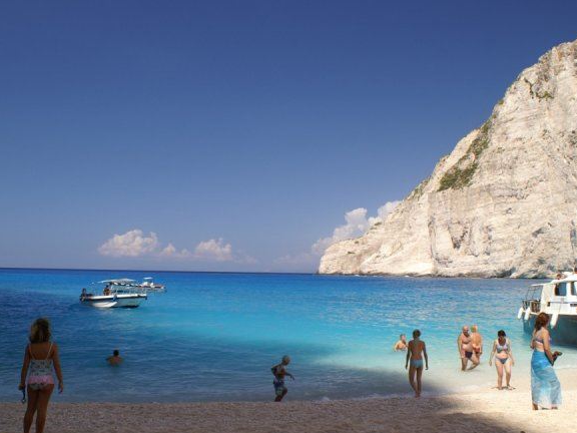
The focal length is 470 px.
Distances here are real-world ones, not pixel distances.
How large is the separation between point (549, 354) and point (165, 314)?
2948 cm

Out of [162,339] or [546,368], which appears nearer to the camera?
[546,368]

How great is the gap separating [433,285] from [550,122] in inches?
1190

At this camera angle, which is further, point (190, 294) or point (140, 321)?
point (190, 294)

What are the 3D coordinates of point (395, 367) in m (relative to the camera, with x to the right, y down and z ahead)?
(3.44, 4.92, 15.26)

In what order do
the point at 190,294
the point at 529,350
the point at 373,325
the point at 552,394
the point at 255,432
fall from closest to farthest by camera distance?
the point at 255,432 → the point at 552,394 → the point at 529,350 → the point at 373,325 → the point at 190,294

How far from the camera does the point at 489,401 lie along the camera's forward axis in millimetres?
9895

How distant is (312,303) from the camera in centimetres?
4747

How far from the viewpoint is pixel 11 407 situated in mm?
8990

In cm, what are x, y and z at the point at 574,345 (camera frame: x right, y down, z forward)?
(1147, 521, 1945)

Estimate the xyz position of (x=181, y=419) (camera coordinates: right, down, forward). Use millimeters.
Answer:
(-1992, 3779, 8407)

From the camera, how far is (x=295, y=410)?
914 centimetres

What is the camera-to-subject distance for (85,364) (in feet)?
49.3

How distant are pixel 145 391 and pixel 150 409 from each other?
9.40 ft

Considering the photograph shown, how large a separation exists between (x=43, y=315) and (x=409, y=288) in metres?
51.1

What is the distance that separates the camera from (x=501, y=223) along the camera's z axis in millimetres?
80798

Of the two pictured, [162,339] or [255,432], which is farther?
[162,339]

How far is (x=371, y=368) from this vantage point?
15.1 metres

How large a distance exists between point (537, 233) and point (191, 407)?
78.6m

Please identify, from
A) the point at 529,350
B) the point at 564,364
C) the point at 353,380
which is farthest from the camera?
the point at 529,350

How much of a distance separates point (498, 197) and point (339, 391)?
76.6 metres

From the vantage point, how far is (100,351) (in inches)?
686

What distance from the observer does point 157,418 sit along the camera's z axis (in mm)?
8398
